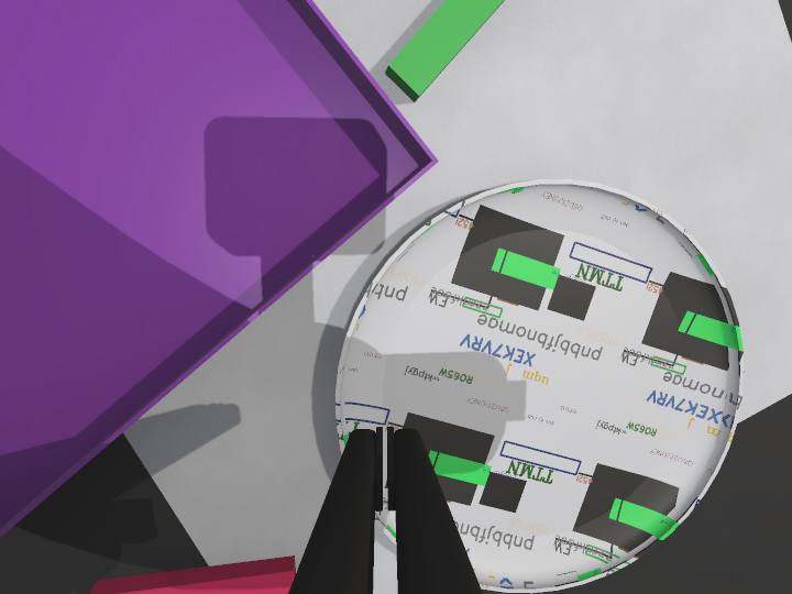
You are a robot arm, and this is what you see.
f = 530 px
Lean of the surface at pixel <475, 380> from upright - 90 degrees
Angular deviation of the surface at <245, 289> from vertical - 90 degrees
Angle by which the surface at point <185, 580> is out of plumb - 2 degrees
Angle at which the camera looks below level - 79 degrees
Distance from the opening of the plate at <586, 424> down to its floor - 0.9 centimeters
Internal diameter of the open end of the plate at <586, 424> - 16.2 centimeters
